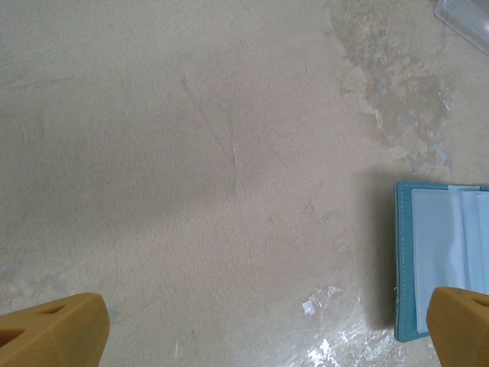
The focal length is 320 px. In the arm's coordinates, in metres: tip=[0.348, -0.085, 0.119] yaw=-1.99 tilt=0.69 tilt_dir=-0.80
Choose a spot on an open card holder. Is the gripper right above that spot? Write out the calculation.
Open card holder: at (462, 254)
Going straight down, the gripper lands at: (213, 272)
Offset right in the picture ≈ 0.187 m
Offset up in the picture ≈ 0.009 m
Picture right, in the arm's axes = (cos(yaw), sin(yaw)) = (cos(-1.99), sin(-1.99)) = (-0.407, -0.913)
Picture up, in the arm's axes = (-sin(yaw), cos(yaw)) = (0.913, -0.407)
Move = offset right × picture right + offset up × picture up = 0.187 × (-0.407, -0.913) + 0.009 × (0.913, -0.407) = (-0.068, -0.174) m
Target = tip + move = (0.348, -0.085) + (-0.068, -0.174) = (0.280, -0.259) m
Distance to move = √((-0.068)² + (-0.174)²) = 0.187 m
Lined up (within 0.02 m)? 0.187 ≥ 0.02, so no
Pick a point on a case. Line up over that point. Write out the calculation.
Case: at (487, 22)
Going straight down, the gripper lands at: (213, 272)
Offset right in the picture ≈ 0.243 m
Offset up in the picture ≈ 0.216 m
Picture right, in the arm's axes = (cos(yaw), sin(yaw)) = (cos(-1.99), sin(-1.99)) = (-0.407, -0.913)
Picture up, in the arm's axes = (-sin(yaw), cos(yaw)) = (0.913, -0.407)
Move = offset right × picture right + offset up × picture up = 0.243 × (-0.407, -0.913) + 0.216 × (0.913, -0.407) = (0.098, -0.310) m
Target = tip + move = (0.348, -0.085) + (0.098, -0.310) = (0.446, -0.395) m
Distance to move = √(0.098² + (-0.310)²) = 0.325 m
Lined up already (within 0.02 m)? 0.325 ≥ 0.02, so no
